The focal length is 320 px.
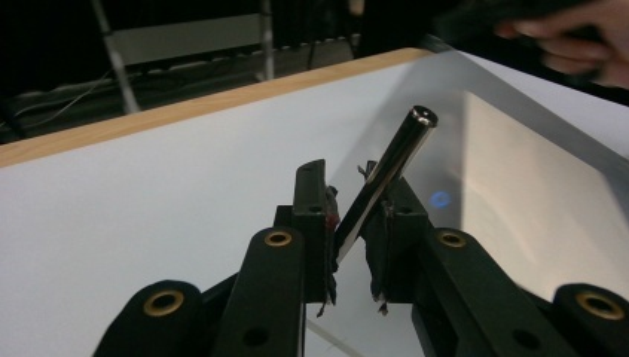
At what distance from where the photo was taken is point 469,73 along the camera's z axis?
528 millimetres

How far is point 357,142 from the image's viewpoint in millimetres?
353

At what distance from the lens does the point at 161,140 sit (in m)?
0.341

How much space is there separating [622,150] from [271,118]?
15.83 inches

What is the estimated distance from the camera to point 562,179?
1.036 feet

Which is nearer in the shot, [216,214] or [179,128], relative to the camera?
[216,214]

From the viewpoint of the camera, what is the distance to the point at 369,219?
0.282ft

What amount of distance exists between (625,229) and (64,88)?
2271mm

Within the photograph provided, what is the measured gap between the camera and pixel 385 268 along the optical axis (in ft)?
0.261

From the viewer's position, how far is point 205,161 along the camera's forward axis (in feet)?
1.038

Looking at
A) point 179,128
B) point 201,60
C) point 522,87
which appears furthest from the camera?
point 201,60

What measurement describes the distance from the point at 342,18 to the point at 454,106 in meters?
1.723

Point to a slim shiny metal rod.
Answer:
[387,174]

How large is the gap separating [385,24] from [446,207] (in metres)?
1.440

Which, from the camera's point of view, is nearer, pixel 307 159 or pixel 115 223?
pixel 115 223

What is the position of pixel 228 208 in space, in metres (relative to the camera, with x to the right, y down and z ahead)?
(-0.071, 0.025, 0.267)

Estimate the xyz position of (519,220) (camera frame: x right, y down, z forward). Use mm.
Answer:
(172, 36, 269)

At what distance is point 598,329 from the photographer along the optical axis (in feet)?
0.163
